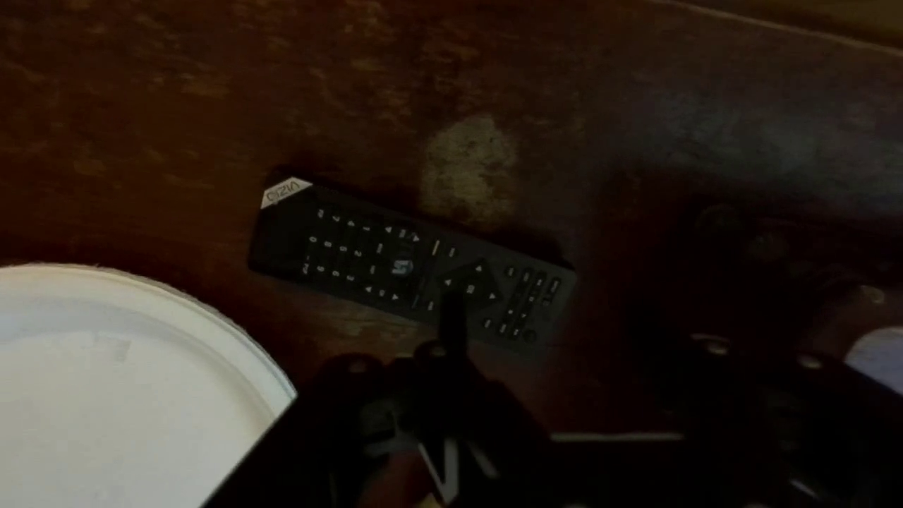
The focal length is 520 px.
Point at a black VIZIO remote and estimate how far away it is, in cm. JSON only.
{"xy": [336, 244], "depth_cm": 25.6}
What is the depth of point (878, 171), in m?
0.274
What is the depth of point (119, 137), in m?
0.260
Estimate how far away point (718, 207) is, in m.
0.270
